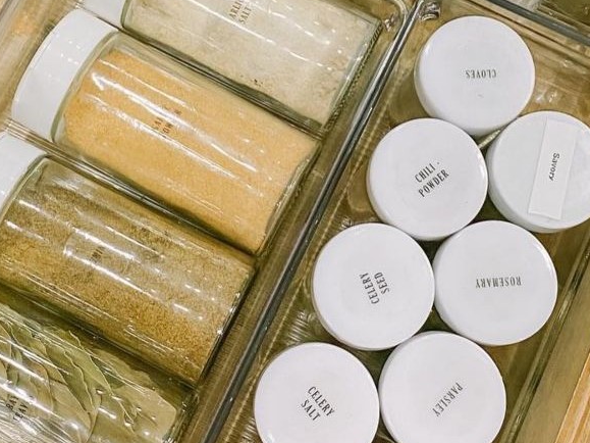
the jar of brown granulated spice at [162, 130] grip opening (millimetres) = 43
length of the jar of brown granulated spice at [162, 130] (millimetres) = 98
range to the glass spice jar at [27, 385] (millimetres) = 535
